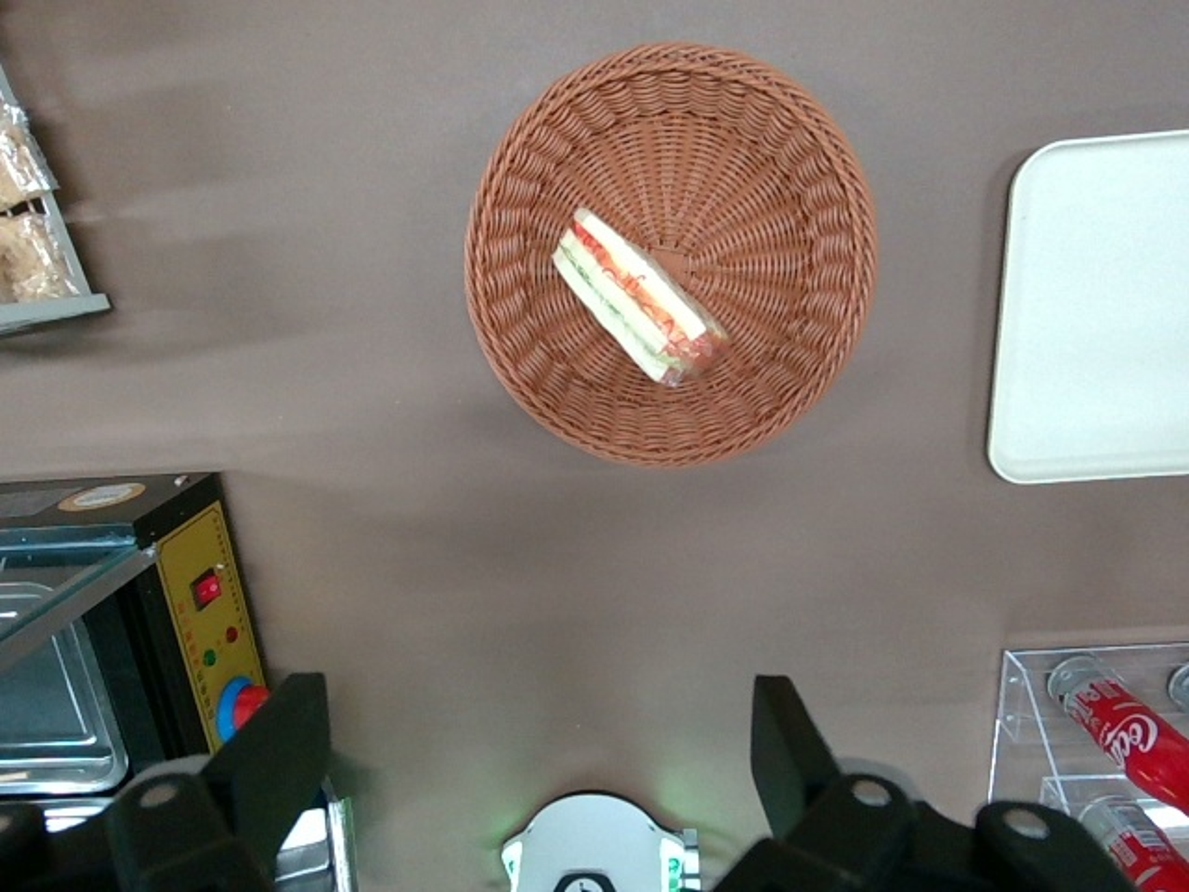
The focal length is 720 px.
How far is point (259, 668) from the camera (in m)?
0.675
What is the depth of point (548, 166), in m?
0.531
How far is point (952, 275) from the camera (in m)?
0.559
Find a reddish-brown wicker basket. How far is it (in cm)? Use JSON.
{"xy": [688, 144], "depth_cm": 52.6}
